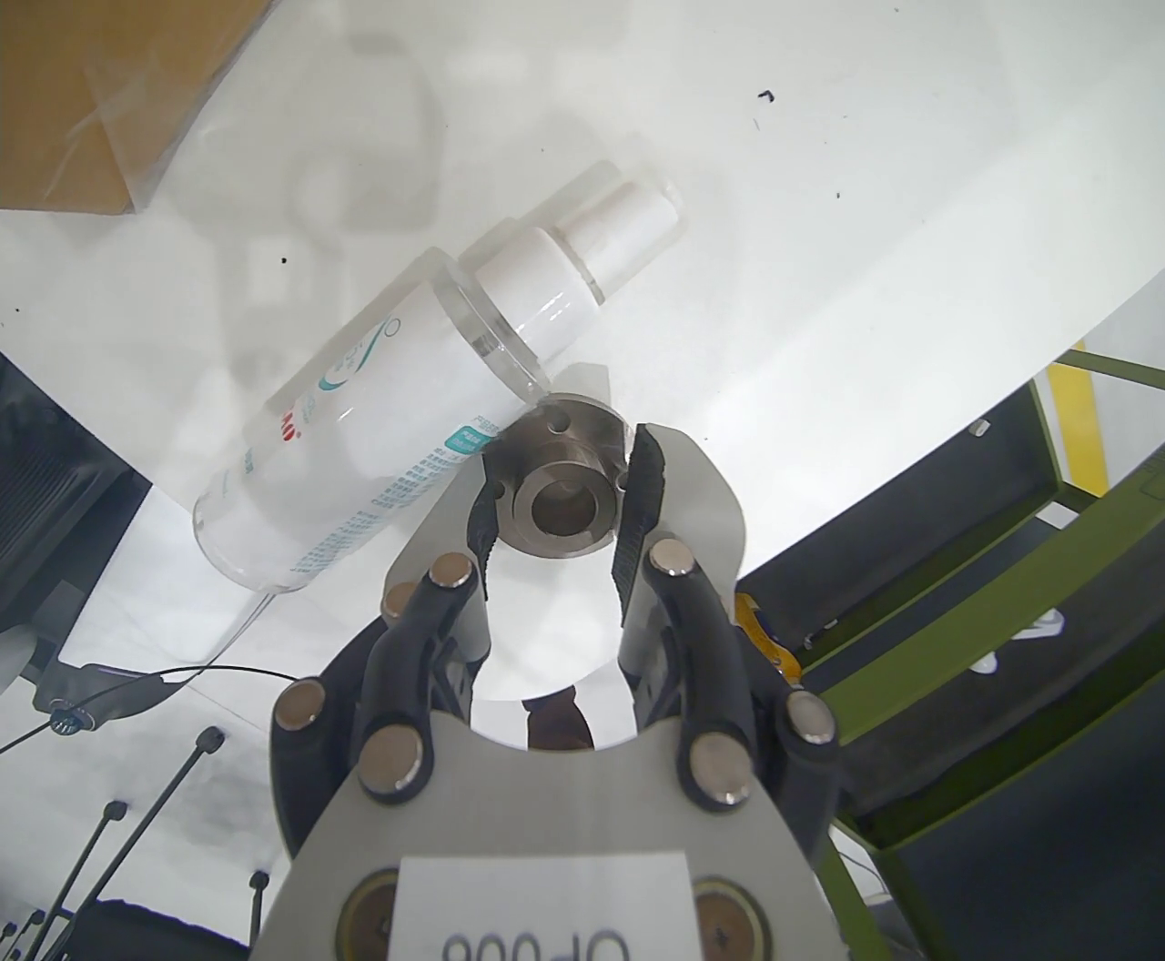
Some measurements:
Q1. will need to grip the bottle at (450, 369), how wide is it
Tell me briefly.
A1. The width across the bottle at (450, 369) works out to 0.036 metres.

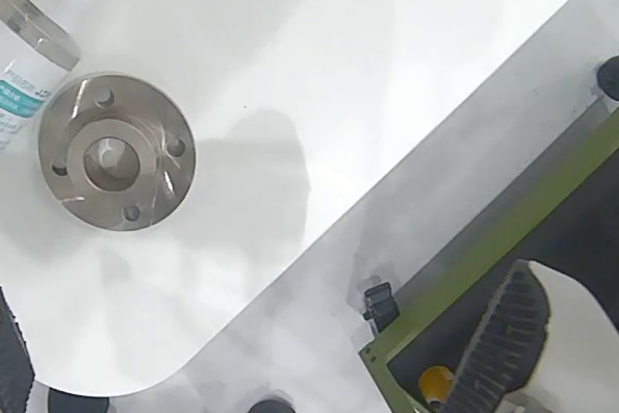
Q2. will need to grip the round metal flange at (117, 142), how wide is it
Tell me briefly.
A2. The width across the round metal flange at (117, 142) works out to 0.056 metres.

